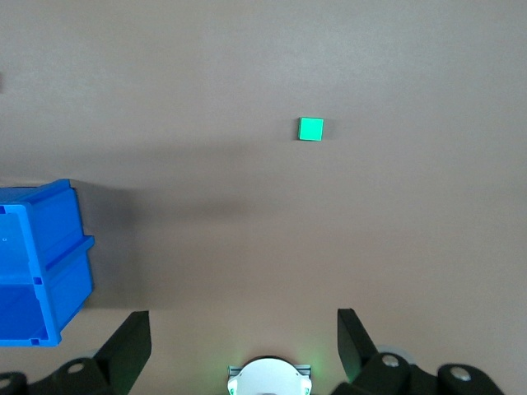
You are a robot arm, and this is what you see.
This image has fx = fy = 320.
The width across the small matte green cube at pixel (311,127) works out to 3.7 cm.
